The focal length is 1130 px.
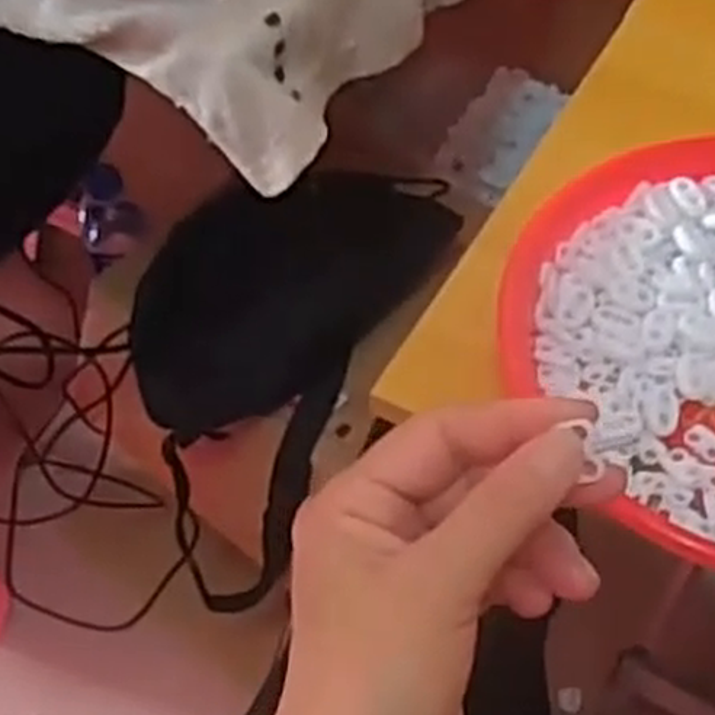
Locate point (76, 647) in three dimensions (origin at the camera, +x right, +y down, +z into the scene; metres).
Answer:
(-0.243, 0.250, 0.951)

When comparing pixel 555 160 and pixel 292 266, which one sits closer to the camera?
pixel 555 160

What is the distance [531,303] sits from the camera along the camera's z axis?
1.678 ft

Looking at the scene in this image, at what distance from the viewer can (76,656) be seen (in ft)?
3.116

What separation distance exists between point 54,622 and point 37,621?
15 millimetres

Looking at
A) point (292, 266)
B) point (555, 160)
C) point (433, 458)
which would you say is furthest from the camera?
point (292, 266)

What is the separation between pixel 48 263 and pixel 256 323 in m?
0.433

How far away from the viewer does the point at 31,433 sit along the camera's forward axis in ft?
3.124

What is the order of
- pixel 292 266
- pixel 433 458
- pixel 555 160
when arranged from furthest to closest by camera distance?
pixel 292 266 > pixel 555 160 > pixel 433 458

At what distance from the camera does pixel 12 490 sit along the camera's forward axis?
1006 mm

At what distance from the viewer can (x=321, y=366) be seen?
816 millimetres

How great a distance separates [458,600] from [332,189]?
1.767ft

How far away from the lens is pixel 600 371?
0.496 meters

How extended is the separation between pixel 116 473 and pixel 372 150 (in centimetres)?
35.7

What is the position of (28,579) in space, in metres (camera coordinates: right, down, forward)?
(-0.287, 0.194, 0.970)

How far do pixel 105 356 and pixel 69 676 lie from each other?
0.305 meters

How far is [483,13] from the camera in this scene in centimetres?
115.1

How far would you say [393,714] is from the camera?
0.928ft

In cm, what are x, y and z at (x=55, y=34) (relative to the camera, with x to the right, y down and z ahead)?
(-17.2, -18.2, 67.7)

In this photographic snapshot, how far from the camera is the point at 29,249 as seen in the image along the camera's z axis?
1159 mm

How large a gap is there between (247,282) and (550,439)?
524 millimetres
